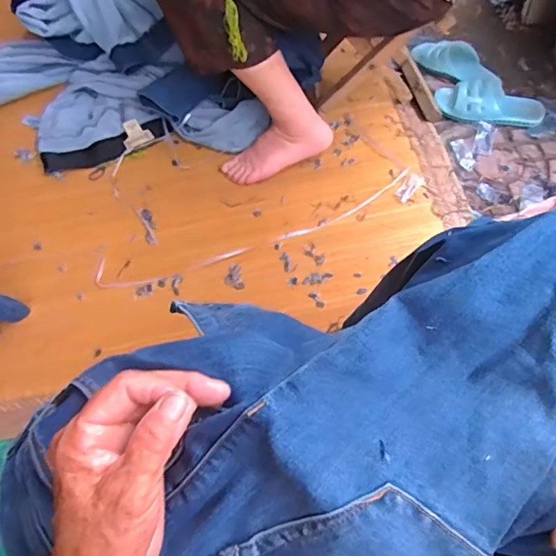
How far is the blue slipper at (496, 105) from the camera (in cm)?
102.3
